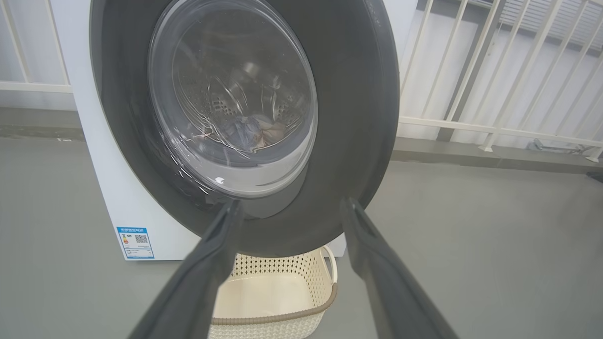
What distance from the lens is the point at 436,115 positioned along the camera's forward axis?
57.86 inches

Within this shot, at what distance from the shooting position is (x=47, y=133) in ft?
3.084

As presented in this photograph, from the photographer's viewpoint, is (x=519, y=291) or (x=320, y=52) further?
(x=519, y=291)

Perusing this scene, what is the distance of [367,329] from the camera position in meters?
0.522

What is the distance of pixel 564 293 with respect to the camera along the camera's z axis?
68.4 cm

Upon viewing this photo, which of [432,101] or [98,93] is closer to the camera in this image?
[98,93]

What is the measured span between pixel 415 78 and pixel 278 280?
123.6 cm

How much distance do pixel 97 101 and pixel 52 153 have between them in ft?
2.733

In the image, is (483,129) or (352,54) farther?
(483,129)

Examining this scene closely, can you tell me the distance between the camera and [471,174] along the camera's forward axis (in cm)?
133.3

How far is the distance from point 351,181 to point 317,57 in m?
0.143

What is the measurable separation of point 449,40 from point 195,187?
1.397 m

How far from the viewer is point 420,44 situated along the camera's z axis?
4.013 feet

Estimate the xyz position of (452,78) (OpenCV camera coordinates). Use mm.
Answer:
(860, -515, 1372)

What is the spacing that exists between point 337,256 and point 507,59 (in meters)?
1.521

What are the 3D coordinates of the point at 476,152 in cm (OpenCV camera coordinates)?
(107.6, -10.1, 149.9)

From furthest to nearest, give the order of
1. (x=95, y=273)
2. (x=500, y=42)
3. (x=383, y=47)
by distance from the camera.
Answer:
(x=500, y=42), (x=95, y=273), (x=383, y=47)

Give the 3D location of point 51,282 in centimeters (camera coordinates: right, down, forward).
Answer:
(-54.7, 24.9, 50.9)

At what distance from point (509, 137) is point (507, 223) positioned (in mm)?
966

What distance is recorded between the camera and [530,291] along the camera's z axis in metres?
0.674

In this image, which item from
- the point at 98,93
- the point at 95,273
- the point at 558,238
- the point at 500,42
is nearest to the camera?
the point at 98,93

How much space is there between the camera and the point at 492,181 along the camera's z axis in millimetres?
1296

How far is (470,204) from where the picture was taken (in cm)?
105.8
